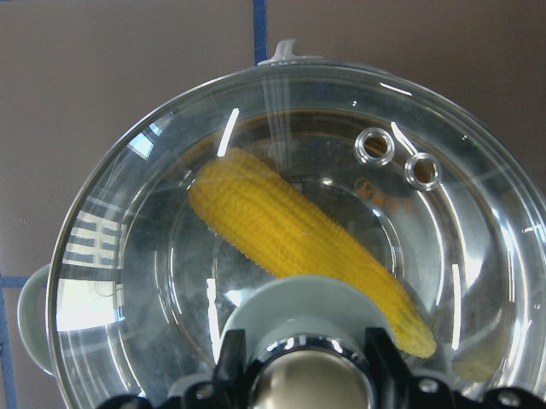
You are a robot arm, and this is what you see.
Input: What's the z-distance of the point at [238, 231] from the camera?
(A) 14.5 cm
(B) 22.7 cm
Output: B
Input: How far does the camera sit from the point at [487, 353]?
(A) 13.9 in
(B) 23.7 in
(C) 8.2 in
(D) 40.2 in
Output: C
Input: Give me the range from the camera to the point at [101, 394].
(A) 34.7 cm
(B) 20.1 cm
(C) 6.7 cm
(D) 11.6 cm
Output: B
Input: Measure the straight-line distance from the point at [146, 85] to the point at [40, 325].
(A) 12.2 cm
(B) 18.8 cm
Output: B
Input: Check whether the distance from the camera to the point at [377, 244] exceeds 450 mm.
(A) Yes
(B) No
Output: B
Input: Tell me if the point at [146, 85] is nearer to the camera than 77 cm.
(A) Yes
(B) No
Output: A
